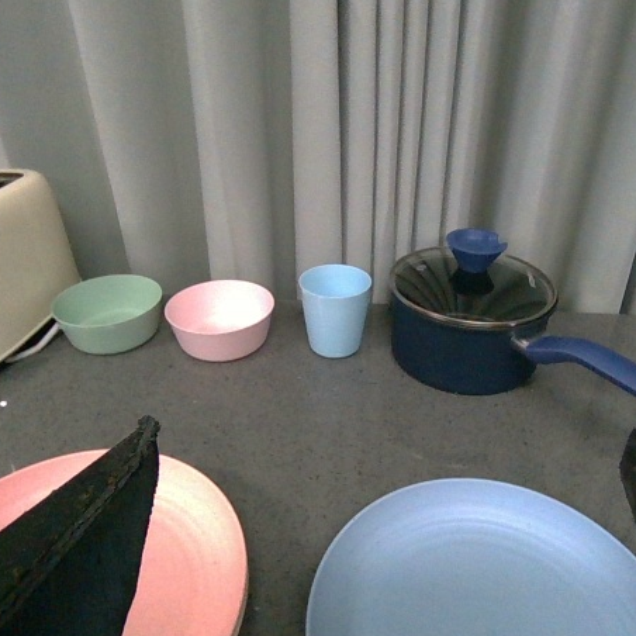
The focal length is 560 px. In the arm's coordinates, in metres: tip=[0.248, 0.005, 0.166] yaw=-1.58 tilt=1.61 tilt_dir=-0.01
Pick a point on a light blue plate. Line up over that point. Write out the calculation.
Light blue plate: at (494, 573)
Where the gripper would land: below the image
Error right in the image: about 0.088 m
Error up in the image: about 0.176 m
Image right, in the arm's axes = (cos(yaw), sin(yaw)) = (cos(-1.58), sin(-1.58)) = (-0.009, -1.000)
Image up, in the arm's axes = (-sin(yaw), cos(yaw)) = (1.000, -0.009)
Move = error right * image right + error up * image up = 0.088 * (-0.009, -1.000) + 0.176 * (1.000, -0.009) = (0.175, -0.090) m
Target = tip + move = (0.248, 0.005) + (0.175, -0.090) = (0.423, -0.085) m
Length of the move = sqrt(0.175^2 + (-0.090)^2) = 0.197 m
Lined up before the move (within 0.02 m)? 0.197 >= 0.02, so no
